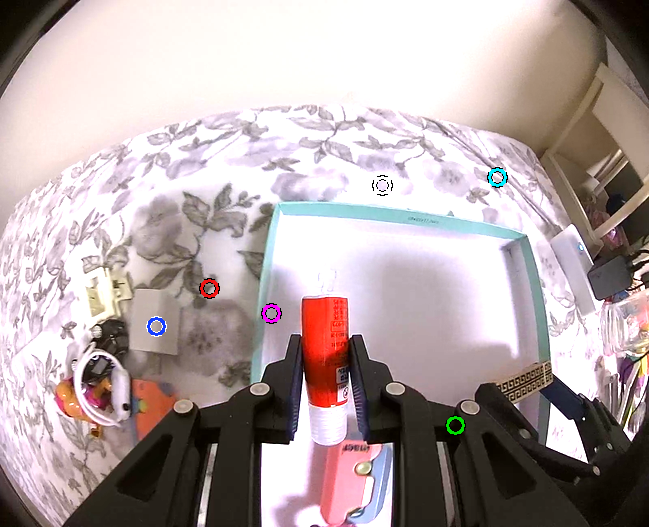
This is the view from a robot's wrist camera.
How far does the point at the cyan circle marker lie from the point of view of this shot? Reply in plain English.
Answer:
243 millimeters from the camera.
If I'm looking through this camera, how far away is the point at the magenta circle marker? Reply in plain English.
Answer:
Depth: 173 millimeters.
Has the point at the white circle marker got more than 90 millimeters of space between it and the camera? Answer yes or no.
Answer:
Yes.
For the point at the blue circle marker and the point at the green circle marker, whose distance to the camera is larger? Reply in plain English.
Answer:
The point at the blue circle marker lies farther out.
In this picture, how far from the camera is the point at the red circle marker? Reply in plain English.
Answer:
I'd estimate 181 millimeters.
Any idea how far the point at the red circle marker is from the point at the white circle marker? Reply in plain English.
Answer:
It's about 179 millimeters.
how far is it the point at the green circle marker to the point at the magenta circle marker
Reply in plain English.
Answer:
Straight line: 139 millimeters.
